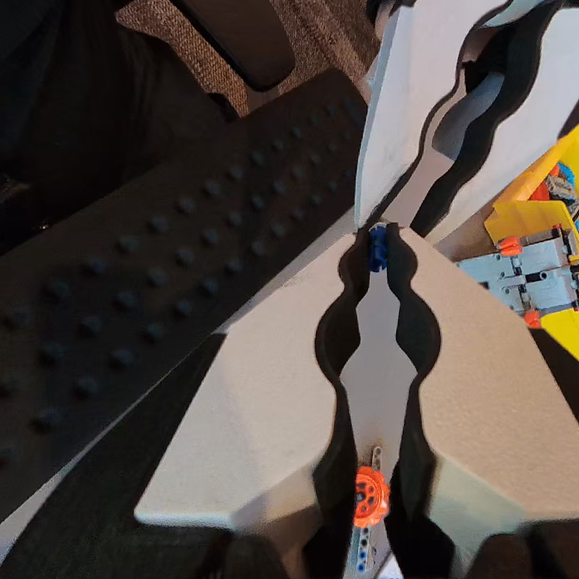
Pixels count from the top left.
Which one is more distant from the lens: the surface at (394, 60) or the surface at (37, 461)? Answer in a sentence.
Ranking the surface at (394, 60) and the surface at (37, 461) by depth, the farther comes out as the surface at (37, 461).
Which one is more distant from the lens: the surface at (247, 171) or the surface at (560, 461)? Answer in a sentence.
Ranking the surface at (247, 171) and the surface at (560, 461) by depth, the farther comes out as the surface at (247, 171).
Which one is more distant from the lens: the surface at (232, 73) or the surface at (269, 213)? Answer in a sentence.
Ranking the surface at (232, 73) and the surface at (269, 213) by depth, the farther comes out as the surface at (232, 73).
Is the surface at (58, 403) less than 10 cm away from where the picture was taken?
No.
